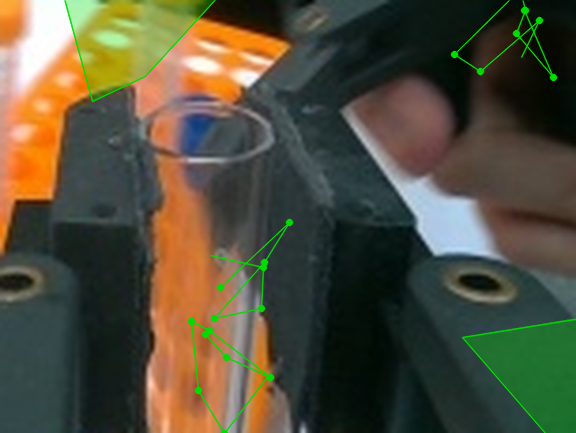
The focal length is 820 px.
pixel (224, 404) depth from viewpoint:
9.5 cm
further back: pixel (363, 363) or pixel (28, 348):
Pixel (363, 363)
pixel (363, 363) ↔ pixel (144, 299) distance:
2.3 cm
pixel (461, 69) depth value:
18.6 cm
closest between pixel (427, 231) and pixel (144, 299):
Pixel (144, 299)
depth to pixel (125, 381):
8.6 cm
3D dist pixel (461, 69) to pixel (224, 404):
11.4 cm
